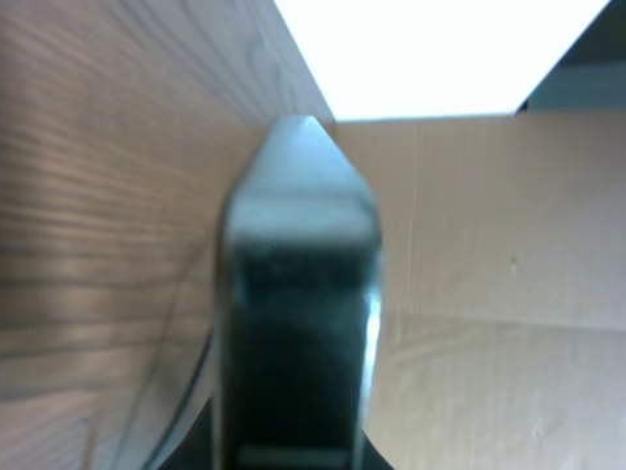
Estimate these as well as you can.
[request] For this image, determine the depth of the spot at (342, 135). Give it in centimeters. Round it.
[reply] 93 centimeters
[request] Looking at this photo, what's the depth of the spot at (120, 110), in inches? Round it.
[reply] 9 inches
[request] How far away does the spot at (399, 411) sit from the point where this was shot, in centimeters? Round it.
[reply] 90 centimeters
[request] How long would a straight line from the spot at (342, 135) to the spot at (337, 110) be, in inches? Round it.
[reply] 3 inches
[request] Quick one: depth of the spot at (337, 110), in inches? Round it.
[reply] 34 inches
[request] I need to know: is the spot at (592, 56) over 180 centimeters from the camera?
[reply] no
